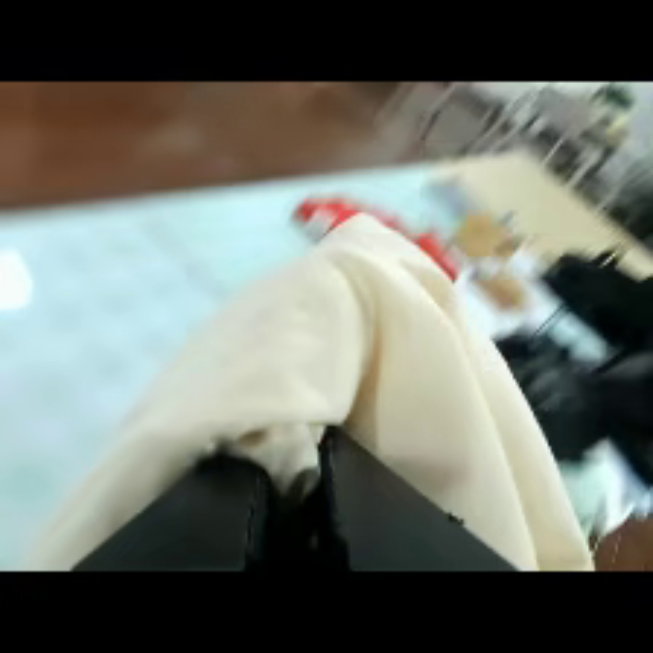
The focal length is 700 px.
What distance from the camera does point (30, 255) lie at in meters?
0.812

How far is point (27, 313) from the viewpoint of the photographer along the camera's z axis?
74.3 centimetres

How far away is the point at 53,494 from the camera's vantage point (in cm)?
60.5

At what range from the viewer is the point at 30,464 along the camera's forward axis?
0.607 meters

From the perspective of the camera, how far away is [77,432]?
2.169 feet
